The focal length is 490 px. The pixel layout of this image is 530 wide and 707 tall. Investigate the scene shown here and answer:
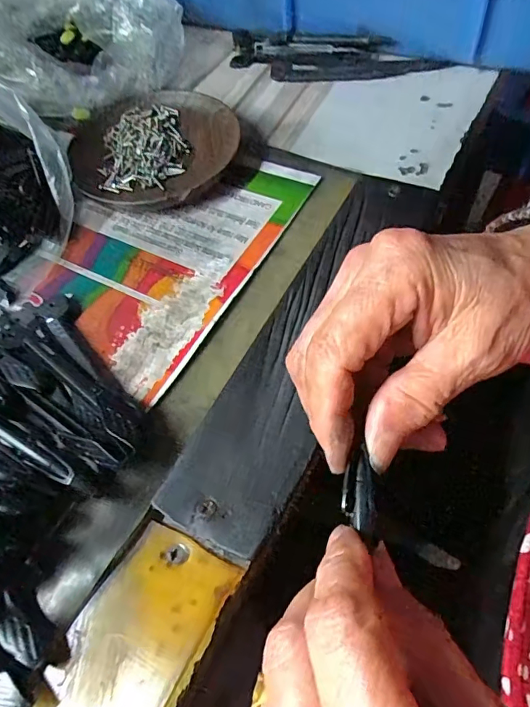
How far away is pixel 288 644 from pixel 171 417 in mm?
119

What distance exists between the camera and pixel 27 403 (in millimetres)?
224

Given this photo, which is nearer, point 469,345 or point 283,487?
point 469,345

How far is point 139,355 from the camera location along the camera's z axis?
252 mm

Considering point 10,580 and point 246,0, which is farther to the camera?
point 246,0

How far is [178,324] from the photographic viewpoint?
0.851ft

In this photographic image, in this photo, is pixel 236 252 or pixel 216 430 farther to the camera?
pixel 236 252

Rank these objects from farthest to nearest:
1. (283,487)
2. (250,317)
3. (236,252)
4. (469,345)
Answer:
(236,252) > (250,317) > (283,487) > (469,345)

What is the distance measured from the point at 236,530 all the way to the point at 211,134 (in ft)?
0.870

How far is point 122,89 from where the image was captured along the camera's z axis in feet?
1.183

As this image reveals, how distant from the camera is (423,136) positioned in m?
0.336

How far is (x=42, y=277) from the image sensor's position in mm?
290

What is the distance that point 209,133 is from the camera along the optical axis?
0.338 m

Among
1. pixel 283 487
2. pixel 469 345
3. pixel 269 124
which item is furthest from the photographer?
pixel 269 124

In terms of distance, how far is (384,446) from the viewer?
17.2cm

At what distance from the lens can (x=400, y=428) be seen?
17.3 cm

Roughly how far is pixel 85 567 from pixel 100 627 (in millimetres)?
23

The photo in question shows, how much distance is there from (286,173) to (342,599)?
0.880 feet

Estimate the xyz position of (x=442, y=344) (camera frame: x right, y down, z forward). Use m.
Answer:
(0.063, -0.003, 0.173)

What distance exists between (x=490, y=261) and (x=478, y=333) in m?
0.025

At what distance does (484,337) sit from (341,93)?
0.930ft

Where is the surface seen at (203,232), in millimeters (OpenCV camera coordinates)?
(-38, -74, 299)

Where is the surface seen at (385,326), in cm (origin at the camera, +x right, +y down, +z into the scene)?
(4.0, -0.9, 16.2)
